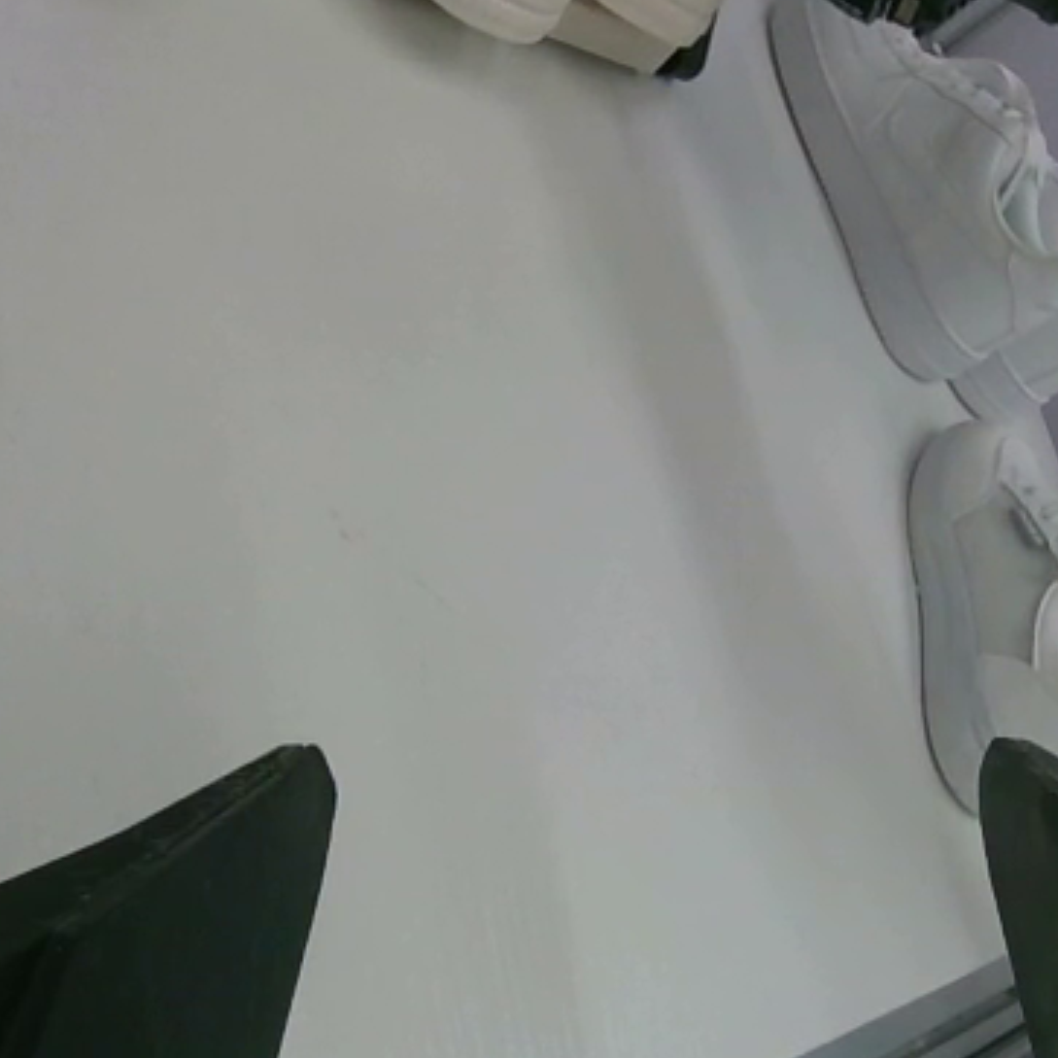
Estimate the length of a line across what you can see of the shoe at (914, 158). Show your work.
Physical size ≈ 12.7 cm
Endpoints: (834, 211), (1022, 89)
Size in the image = √((1022 − 834)² + (211 − 89)²) = 224 px
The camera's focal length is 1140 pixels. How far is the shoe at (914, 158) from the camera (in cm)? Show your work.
Depth = focal length × physical size ÷ size in the image = 1140 × 12.7 ÷ 224 = 64.6 cm
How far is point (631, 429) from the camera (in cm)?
46.7
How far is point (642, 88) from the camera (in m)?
0.57
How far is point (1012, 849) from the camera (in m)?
0.14
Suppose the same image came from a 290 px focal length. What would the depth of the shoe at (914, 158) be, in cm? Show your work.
Depth = focal length × physical size ÷ size in the image = 290 × 12.7 ÷ 224 = 16.4 cm
